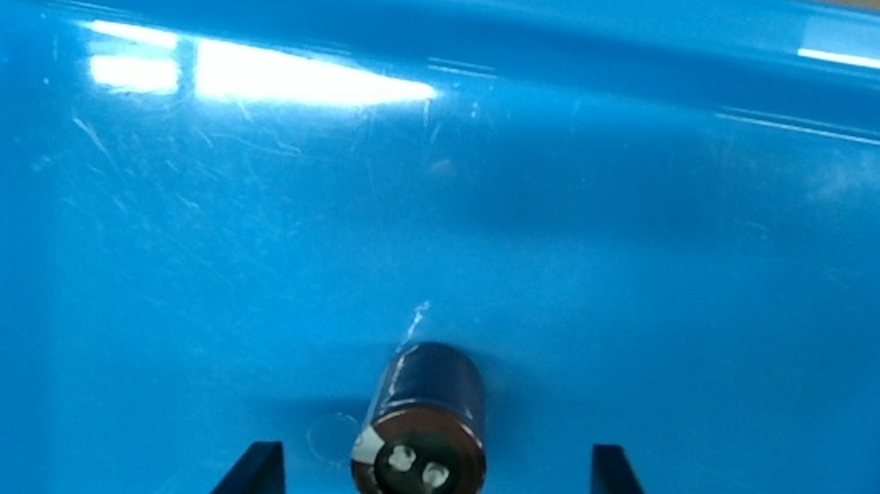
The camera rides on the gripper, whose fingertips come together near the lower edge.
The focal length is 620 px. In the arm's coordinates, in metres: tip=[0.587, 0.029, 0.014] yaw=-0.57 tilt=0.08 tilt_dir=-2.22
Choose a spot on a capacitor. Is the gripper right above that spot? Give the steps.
Capacitor: at (423, 432)
Spot straight below the gripper: (436, 488)
Offset right in the image: about 0.000 m
Offset up in the image: about 0.026 m
Image right, in the arm's axes = (cos(yaw), sin(yaw)) = (cos(-0.57), sin(-0.57)) = (0.842, -0.540)
Image up, in the arm's axes = (-sin(yaw), cos(yaw)) = (0.540, 0.842)
Move = offset right * image right + offset up * image up = 0.000 * (0.842, -0.540) + 0.026 * (0.540, 0.842) = (0.014, 0.022) m
New position = tip + move = (0.587, 0.029) + (0.014, 0.022) = (0.601, 0.051) m
Length of the move = sqrt(0.014^2 + 0.022^2) = 0.026 m
Lined up (within 0.02 m)? 0.026 >= 0.02, so no
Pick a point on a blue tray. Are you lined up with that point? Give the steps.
Blue tray: at (728, 279)
Spot straight below the gripper: (436, 488)
Offset right in the image: about 0.081 m
Offset up in the image: about 0.051 m
Image right, in the arm's axes = (cos(yaw), sin(yaw)) = (cos(-0.57), sin(-0.57)) = (0.842, -0.540)
Image up, in the arm's axes = (-sin(yaw), cos(yaw)) = (0.540, 0.842)
Move = offset right * image right + offset up * image up = 0.081 * (0.842, -0.540) + 0.051 * (0.540, 0.842) = (0.096, -0.001) m
New position = tip + move = (0.587, 0.029) + (0.096, -0.001) = (0.683, 0.028) m
Length of the move = sqrt(0.096^2 + (-0.001)^2) = 0.096 m
Lined up (within 0.02 m)? 0.096 >= 0.02, so no
